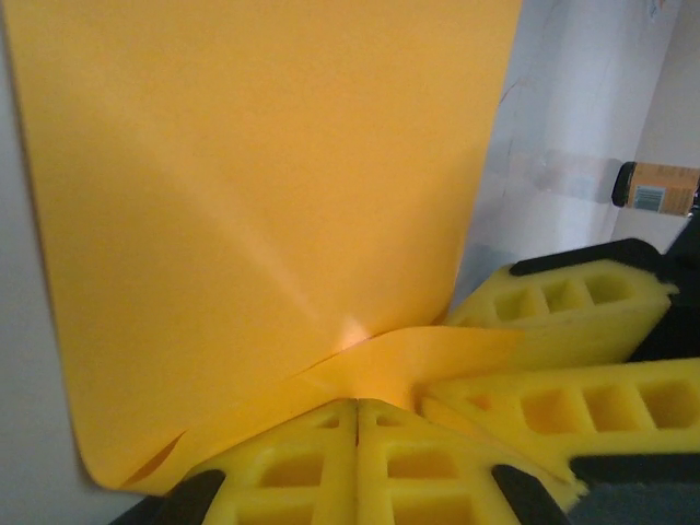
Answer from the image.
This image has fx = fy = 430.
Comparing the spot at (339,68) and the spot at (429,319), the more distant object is the spot at (429,319).
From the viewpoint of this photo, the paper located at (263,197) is 6.0 cm away.
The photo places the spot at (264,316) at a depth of 6.7 cm.
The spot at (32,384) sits 4.3 cm from the camera.
